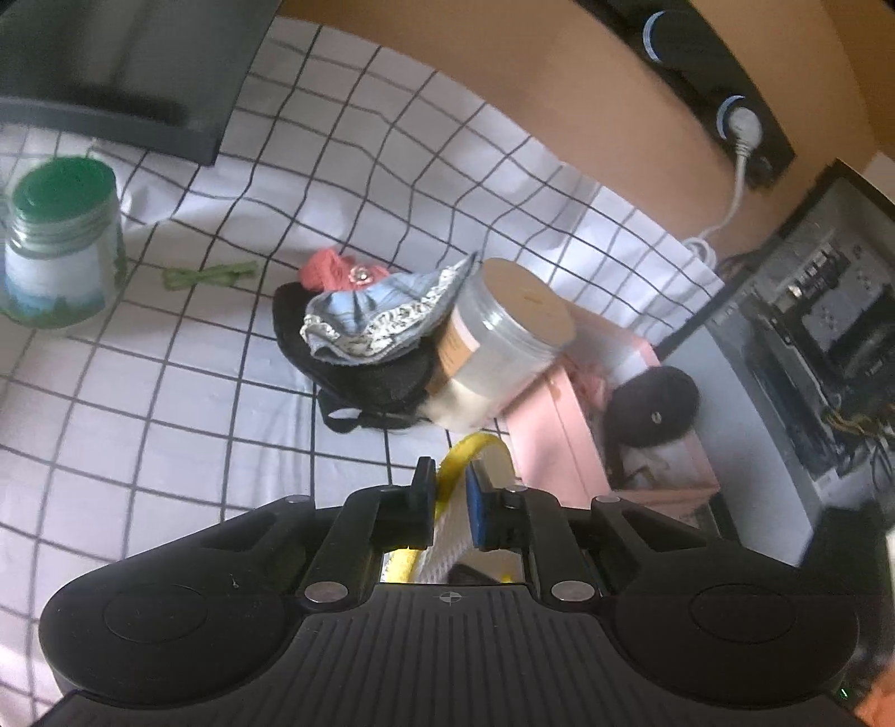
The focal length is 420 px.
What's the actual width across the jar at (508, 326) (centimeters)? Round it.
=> Probably around 6 centimeters.
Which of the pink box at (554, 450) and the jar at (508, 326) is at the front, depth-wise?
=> The jar is closer.
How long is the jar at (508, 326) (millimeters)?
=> Roughly 118 millimeters.
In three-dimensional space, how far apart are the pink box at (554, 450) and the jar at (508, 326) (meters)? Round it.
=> 0.10 meters or so.
